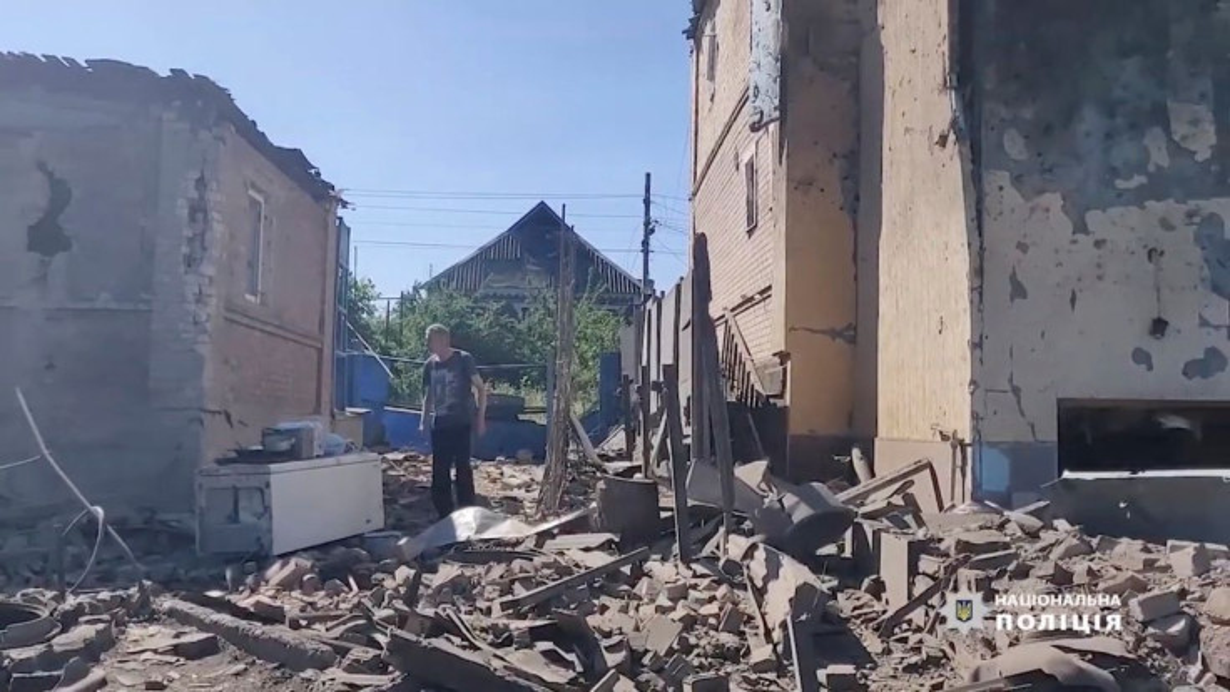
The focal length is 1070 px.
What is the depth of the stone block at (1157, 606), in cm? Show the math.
Edges: (1128, 613), (1180, 598)
True span ≈ 22.2 cm
Apparent span = √((1180 - 1128)² + (613 - 598)²) = 54 px
Depth = focal length × true span / apparent span = 1070 × 22.2 / 54 = 439.9 cm
